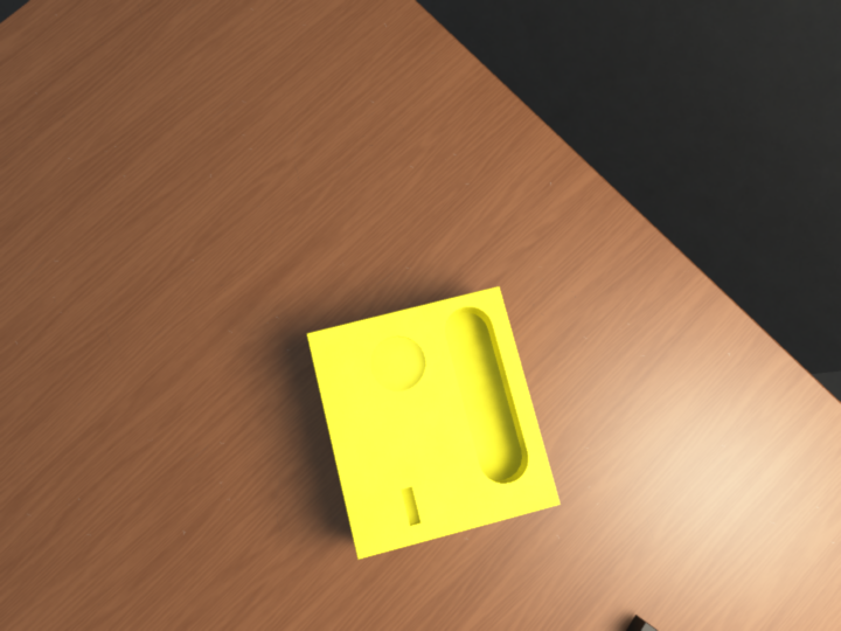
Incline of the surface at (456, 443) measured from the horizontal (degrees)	0
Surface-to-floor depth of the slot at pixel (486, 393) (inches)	0.9
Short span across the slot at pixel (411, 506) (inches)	0.3
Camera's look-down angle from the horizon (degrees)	80
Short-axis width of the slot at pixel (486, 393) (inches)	1.3
